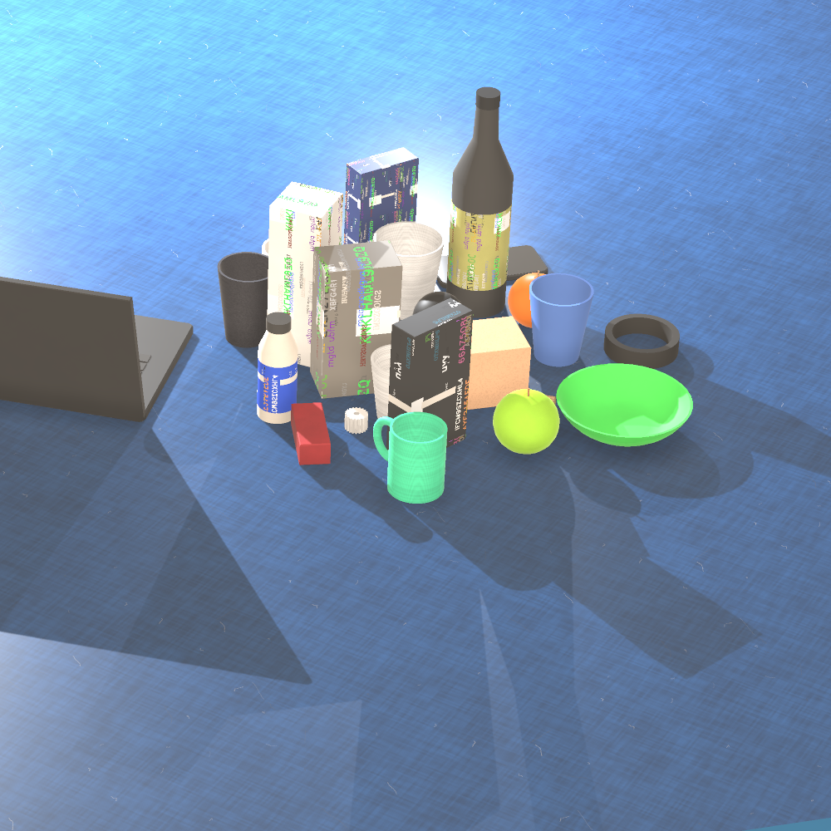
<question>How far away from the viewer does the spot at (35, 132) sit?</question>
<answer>4.41 m</answer>
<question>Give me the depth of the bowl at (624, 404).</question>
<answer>3.88 m</answer>
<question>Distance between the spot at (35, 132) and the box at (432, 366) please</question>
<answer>0.95 m</answer>
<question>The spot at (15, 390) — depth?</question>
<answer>3.82 m</answer>
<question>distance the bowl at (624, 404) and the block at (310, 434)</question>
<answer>0.40 m</answer>
